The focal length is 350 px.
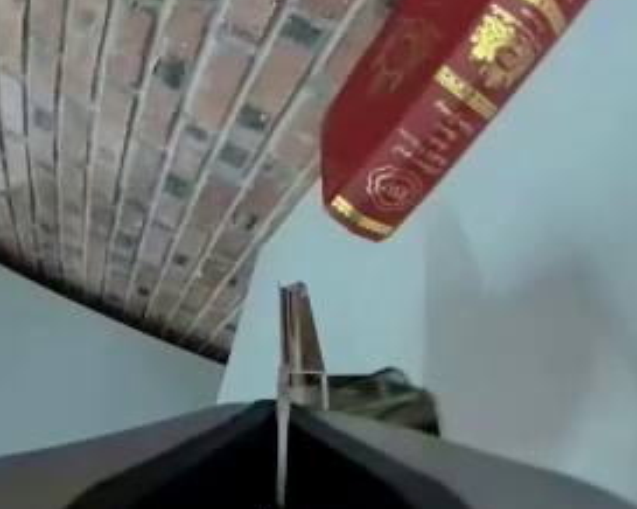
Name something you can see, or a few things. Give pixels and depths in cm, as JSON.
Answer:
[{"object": "red book", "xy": [486, 45], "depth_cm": 15.2}]

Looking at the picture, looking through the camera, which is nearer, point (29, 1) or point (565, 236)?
point (565, 236)

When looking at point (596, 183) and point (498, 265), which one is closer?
point (596, 183)

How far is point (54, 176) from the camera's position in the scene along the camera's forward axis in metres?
0.497

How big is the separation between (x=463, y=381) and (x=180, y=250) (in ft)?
1.881

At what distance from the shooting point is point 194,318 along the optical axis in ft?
2.639

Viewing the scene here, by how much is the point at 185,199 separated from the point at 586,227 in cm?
51.0

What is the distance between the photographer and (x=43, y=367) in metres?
0.577

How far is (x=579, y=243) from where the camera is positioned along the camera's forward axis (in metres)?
0.115

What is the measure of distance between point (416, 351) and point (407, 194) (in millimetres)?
92

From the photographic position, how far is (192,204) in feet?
1.714

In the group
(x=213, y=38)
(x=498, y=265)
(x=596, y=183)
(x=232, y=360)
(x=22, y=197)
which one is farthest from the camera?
(x=22, y=197)

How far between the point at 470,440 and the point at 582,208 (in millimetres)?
95

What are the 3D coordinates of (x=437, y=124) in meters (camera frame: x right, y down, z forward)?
(0.064, -0.068, 0.179)

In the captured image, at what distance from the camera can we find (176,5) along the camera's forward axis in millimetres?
302

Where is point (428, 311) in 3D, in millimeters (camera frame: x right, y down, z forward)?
(55, 29, 175)

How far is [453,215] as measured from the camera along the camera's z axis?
0.611 feet

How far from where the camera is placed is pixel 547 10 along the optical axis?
136 millimetres
